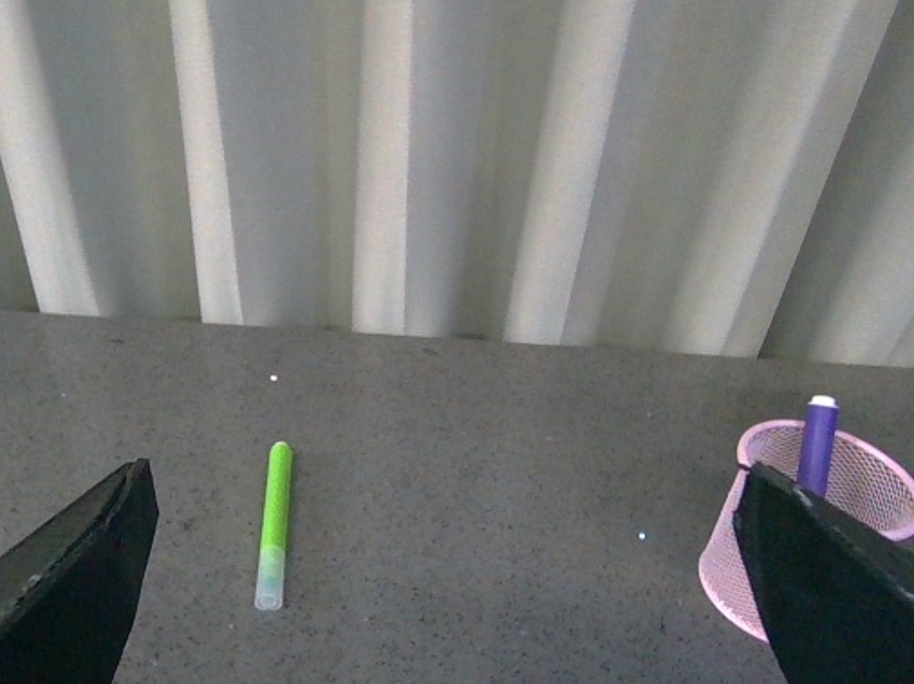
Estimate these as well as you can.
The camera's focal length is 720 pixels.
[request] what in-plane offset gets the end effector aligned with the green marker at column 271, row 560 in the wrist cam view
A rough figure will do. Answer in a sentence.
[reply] Move 7 cm left and 26 cm down to align with the green marker at column 271, row 560.
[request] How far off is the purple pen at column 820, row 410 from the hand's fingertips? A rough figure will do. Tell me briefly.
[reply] approx 39 cm
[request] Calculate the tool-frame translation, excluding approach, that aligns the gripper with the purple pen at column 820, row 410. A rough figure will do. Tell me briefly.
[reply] It's 24 cm right and 17 cm down.
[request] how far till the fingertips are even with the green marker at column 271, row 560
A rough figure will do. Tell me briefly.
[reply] About 23 cm along the axis.
